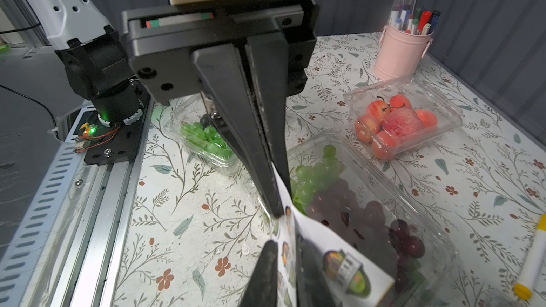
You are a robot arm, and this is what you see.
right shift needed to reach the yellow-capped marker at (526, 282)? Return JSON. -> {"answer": true}
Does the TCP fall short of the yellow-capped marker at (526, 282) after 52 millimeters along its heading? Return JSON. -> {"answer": true}
